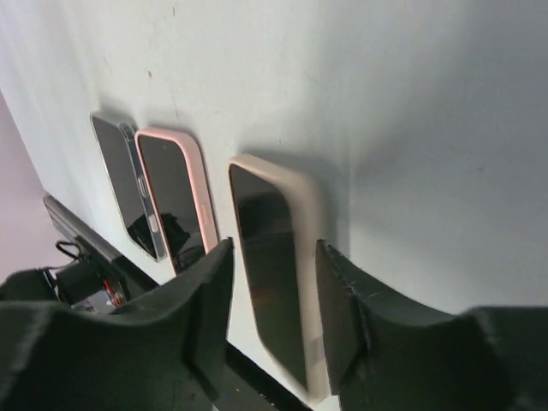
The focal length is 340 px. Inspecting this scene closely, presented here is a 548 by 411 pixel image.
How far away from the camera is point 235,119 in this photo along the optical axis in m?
0.190

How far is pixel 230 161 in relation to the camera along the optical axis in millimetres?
184

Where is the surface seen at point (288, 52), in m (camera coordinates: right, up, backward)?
(0.005, 0.069, -0.148)

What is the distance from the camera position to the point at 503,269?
12.0 cm

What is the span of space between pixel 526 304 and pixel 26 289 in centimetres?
60.8

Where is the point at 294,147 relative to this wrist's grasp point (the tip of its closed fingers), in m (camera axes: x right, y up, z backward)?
(0.010, 0.047, -0.018)

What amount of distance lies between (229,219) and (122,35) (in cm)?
15.7

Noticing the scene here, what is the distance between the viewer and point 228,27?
16.7 centimetres

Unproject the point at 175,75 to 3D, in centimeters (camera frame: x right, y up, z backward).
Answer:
(-6.6, 8.5, -21.6)

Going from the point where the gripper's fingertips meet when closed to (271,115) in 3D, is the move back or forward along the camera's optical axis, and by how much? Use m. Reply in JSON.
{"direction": "forward", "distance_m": 0.021}

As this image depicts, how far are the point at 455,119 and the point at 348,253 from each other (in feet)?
0.271

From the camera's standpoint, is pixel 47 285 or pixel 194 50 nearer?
pixel 194 50

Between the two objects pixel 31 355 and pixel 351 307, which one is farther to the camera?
pixel 351 307

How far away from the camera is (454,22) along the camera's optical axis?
102 mm

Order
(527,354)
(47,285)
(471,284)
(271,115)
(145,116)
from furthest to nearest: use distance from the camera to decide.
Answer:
(47,285) > (145,116) > (271,115) > (471,284) > (527,354)

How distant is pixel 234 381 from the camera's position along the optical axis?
0.087 m

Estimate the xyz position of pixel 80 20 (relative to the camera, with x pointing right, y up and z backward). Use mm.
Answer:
(-167, 158, -279)

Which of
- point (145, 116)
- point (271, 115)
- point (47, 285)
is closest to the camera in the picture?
point (271, 115)

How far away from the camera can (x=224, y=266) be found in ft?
0.355

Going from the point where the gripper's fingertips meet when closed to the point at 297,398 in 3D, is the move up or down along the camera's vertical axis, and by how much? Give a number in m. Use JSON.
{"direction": "down", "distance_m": 0.148}

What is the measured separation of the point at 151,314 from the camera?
7.0cm

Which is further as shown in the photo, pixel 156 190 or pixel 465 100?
pixel 156 190

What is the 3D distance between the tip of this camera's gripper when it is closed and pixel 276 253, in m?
0.034

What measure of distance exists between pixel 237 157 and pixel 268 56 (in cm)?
5.5

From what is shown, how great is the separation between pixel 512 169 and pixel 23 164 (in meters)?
0.869

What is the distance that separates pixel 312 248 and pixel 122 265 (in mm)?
414

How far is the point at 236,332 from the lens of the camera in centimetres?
9.0
